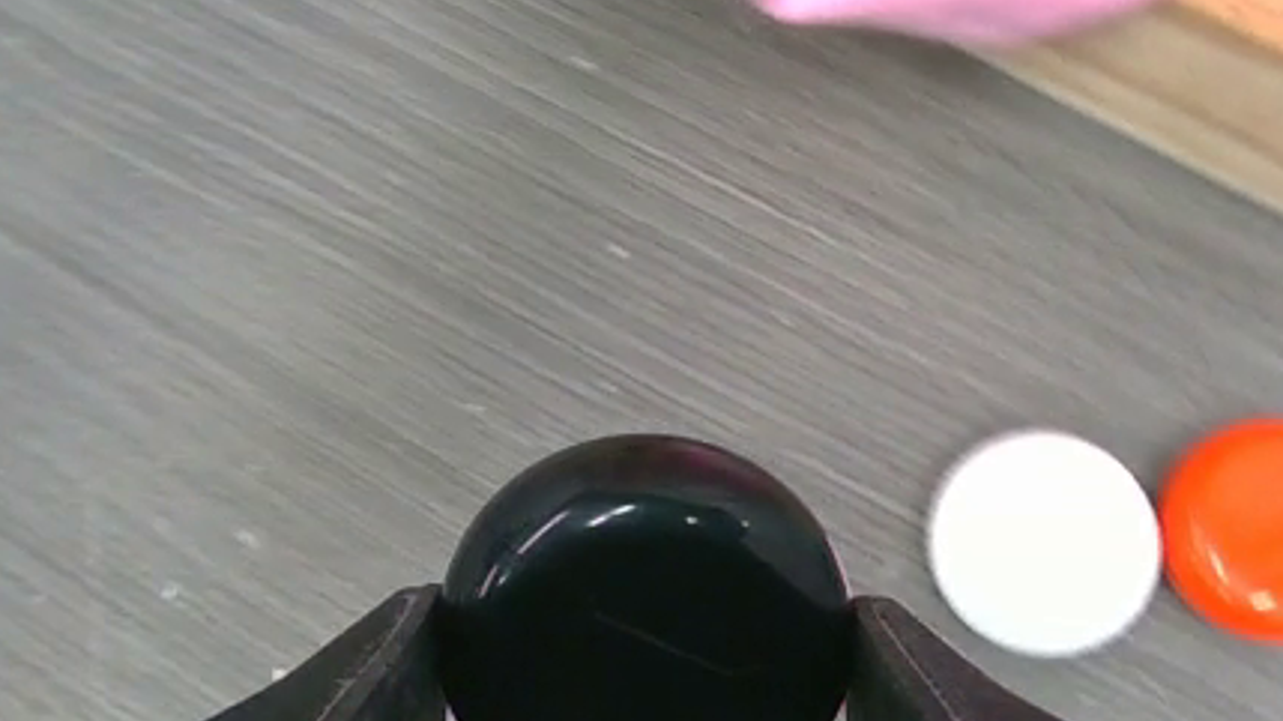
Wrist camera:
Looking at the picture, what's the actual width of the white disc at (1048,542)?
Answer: Approx. 1.9in.
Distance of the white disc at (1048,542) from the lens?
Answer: Approx. 10.0in.
